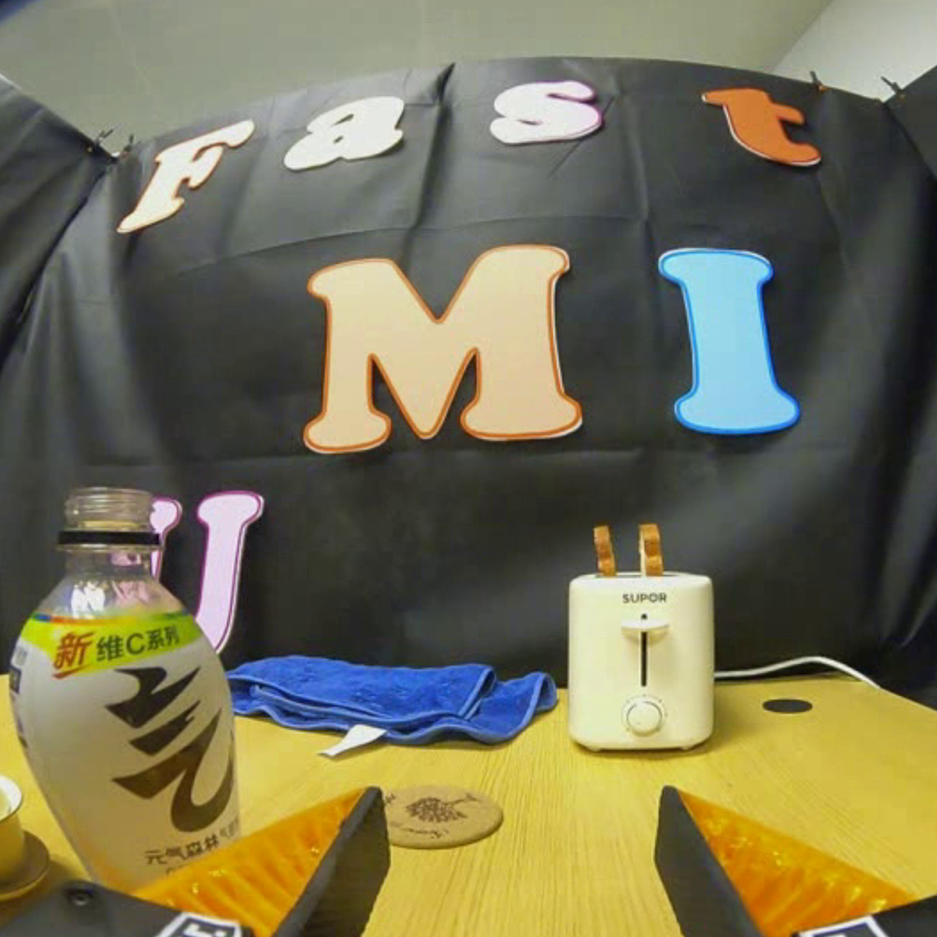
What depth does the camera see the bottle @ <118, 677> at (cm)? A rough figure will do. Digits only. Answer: 12
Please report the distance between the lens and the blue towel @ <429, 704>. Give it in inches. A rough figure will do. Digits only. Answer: 23
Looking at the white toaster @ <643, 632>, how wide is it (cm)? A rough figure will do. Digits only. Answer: 12
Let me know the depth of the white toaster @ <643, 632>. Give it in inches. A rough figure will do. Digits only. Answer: 18
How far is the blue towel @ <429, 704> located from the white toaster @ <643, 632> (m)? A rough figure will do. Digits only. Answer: 0.27
